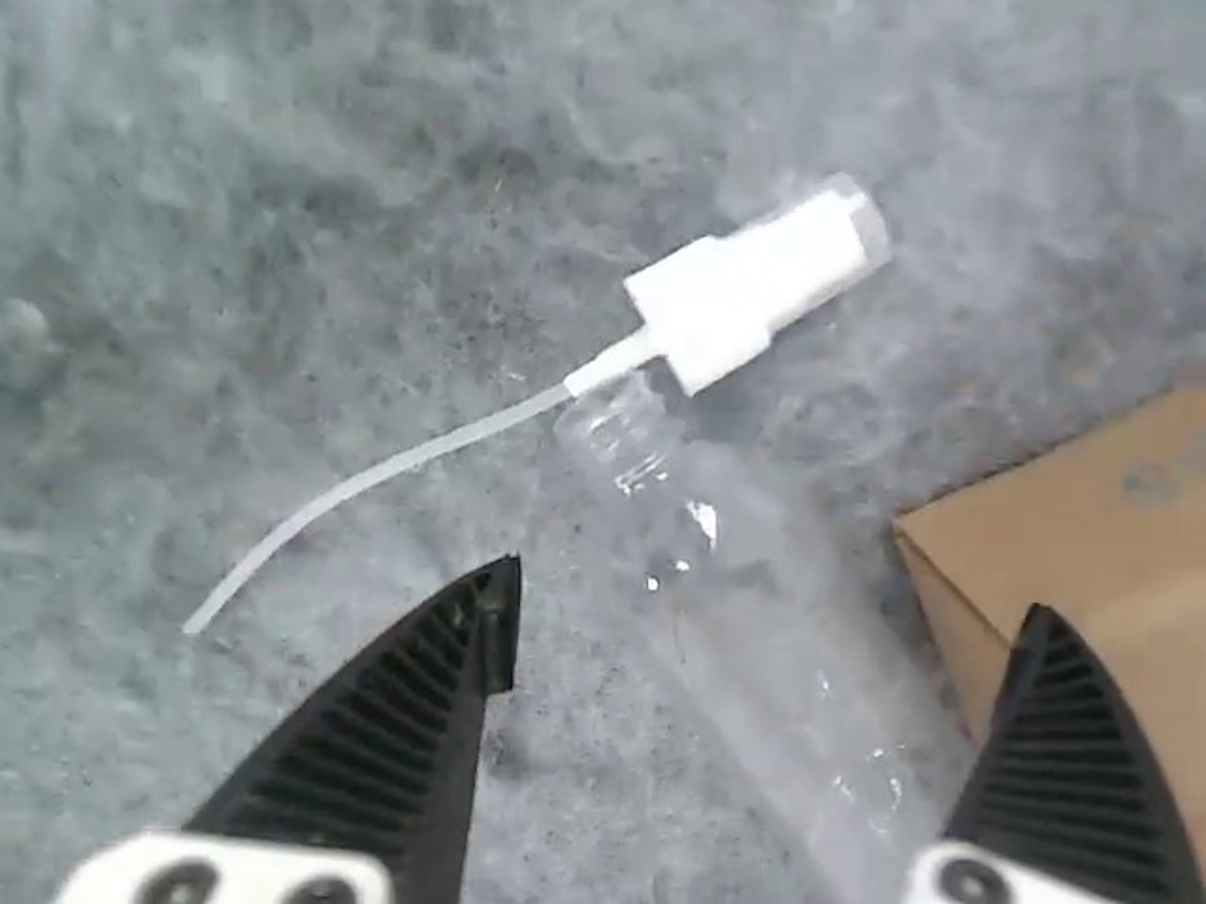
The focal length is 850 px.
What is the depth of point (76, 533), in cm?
15.9
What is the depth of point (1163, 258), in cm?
15.5
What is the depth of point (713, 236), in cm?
14.9
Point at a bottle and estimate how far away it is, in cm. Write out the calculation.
Position in the image: (743, 603)
Endpoints: (682, 690), (841, 569)
Apparent span = √((841 - 682)² + (690 - 569)²) = 200 px
Actual span ≈ 4.2 cm
Distance from the camera = focal length × actual span / apparent span = 850 × 4.2 / 200 = 17.9 cm
